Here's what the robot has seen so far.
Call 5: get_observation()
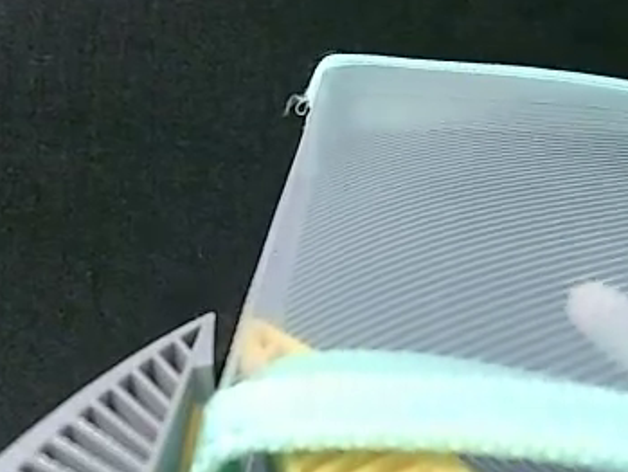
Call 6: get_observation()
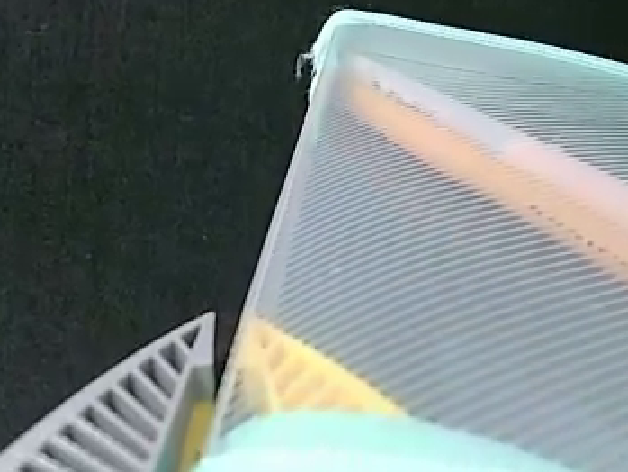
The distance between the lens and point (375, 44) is 253 mm.
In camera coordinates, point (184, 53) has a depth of 254 mm.
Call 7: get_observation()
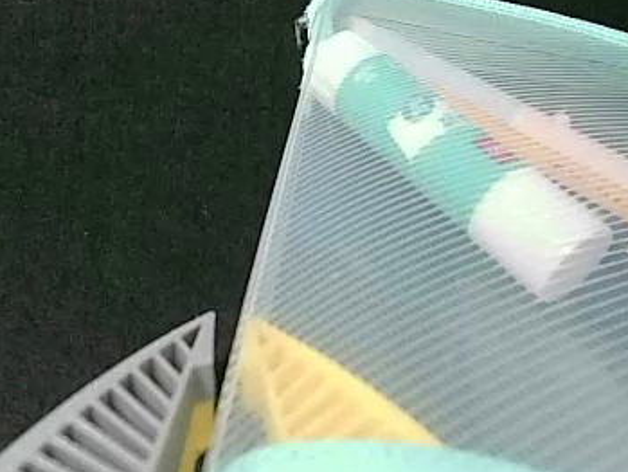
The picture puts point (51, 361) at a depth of 249 mm.
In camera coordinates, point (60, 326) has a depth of 248 mm.
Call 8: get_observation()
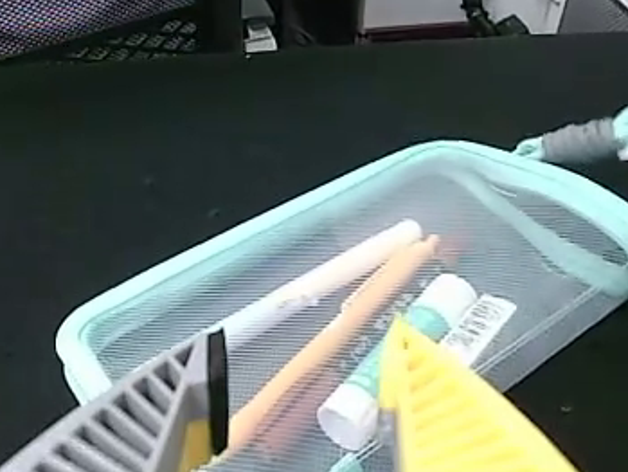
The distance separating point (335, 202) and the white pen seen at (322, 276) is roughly 46 mm.
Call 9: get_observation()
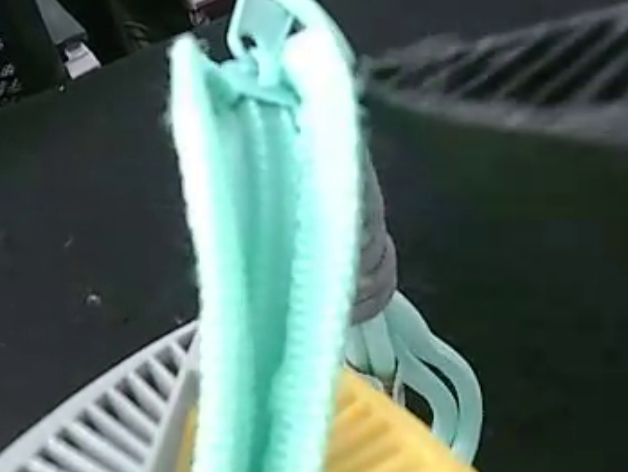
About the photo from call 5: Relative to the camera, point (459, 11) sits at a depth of 278 mm.
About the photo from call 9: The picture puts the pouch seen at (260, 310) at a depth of 104 mm.
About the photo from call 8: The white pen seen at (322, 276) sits 333 mm from the camera.
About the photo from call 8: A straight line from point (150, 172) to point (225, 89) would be 79 mm long.
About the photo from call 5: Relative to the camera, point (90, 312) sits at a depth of 266 mm.
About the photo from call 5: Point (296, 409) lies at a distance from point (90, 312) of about 183 mm.
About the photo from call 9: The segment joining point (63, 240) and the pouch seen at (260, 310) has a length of 346 mm.
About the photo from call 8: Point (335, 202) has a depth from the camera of 366 mm.
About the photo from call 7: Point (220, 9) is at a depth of 246 mm.
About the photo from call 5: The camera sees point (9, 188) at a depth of 263 mm.
